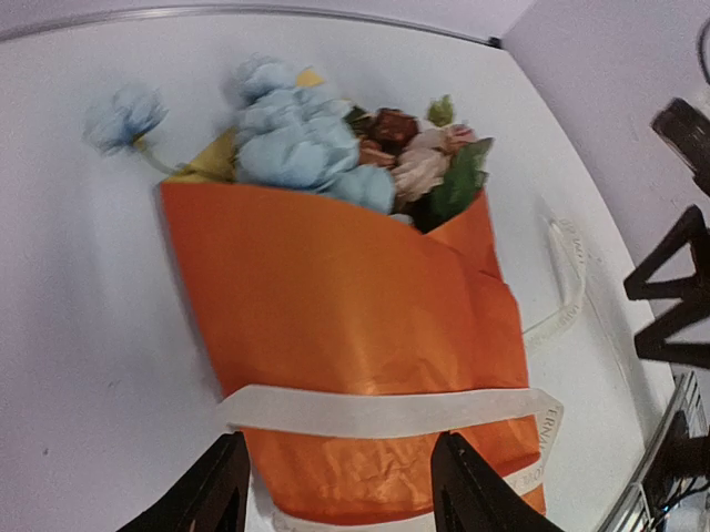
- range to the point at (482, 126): 44 centimetres.
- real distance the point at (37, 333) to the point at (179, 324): 10 centimetres.
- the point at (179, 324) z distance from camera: 22 centimetres.
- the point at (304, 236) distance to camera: 19 centimetres.
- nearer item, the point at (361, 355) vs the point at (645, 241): The point at (361, 355).
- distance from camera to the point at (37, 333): 18 centimetres.
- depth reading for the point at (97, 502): 16 centimetres.
